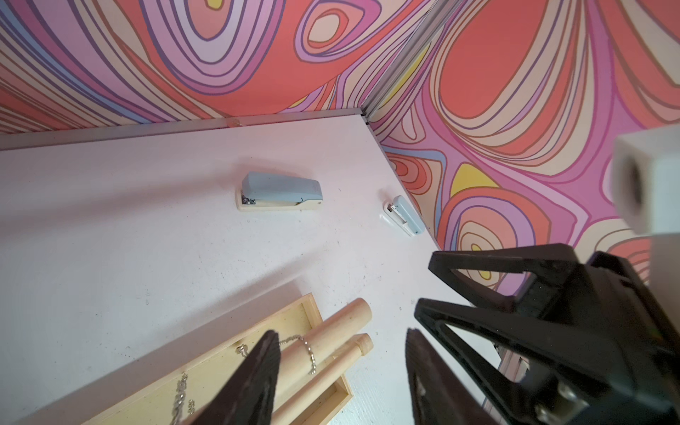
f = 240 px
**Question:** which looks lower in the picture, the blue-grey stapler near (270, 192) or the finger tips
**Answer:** the finger tips

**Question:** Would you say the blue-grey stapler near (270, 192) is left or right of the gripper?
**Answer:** left

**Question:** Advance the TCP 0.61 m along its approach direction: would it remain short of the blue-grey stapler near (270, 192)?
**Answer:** no

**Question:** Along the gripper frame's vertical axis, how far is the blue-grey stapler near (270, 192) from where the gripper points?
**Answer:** down: 0.062 m

